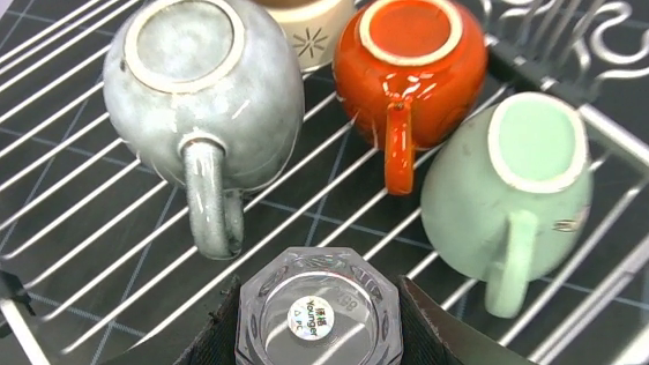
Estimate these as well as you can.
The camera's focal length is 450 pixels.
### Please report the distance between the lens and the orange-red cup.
8.7 inches or so.

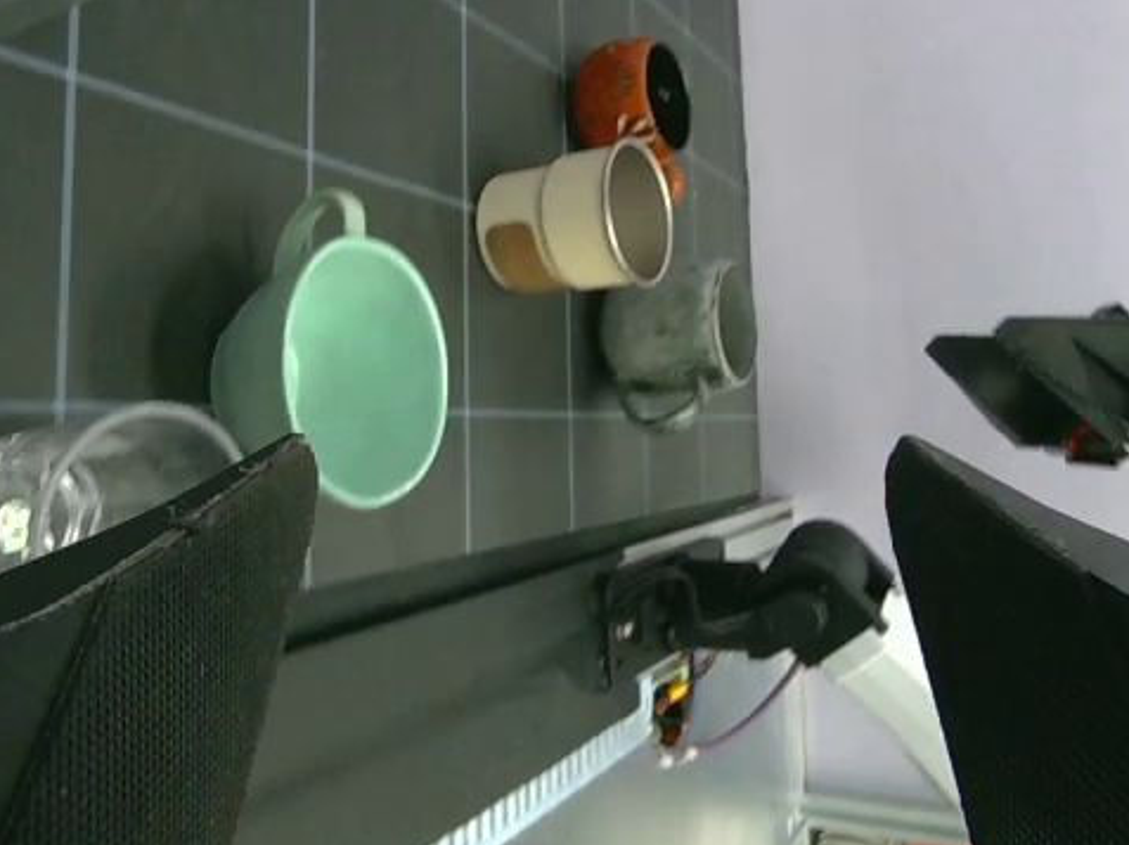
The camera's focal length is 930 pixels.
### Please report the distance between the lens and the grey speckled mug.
22.0 inches or so.

